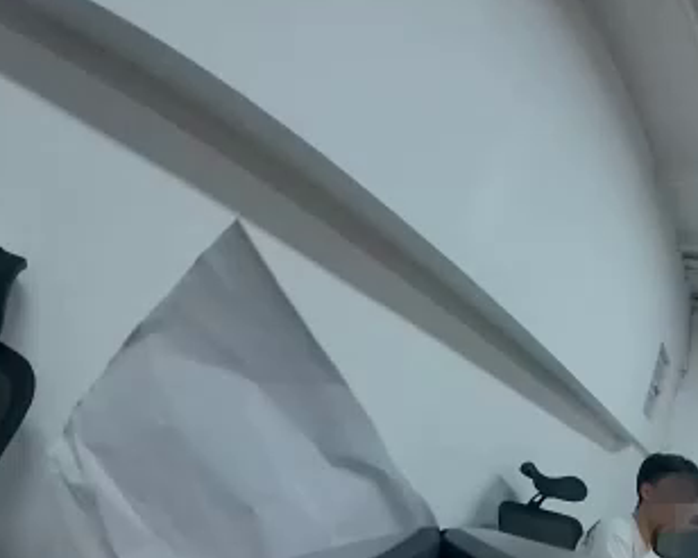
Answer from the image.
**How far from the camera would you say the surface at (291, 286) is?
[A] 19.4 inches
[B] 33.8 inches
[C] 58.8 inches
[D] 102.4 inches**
B

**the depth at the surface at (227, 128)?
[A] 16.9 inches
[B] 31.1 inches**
B

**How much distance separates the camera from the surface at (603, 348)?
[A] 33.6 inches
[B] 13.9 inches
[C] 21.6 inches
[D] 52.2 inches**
D

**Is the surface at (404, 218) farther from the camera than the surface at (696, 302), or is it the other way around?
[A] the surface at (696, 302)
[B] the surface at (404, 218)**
A

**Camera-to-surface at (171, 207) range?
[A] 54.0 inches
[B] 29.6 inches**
B

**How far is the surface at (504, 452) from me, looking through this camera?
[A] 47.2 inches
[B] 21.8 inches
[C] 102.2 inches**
A

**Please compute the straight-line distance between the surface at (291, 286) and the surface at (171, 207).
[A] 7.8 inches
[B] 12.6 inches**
B

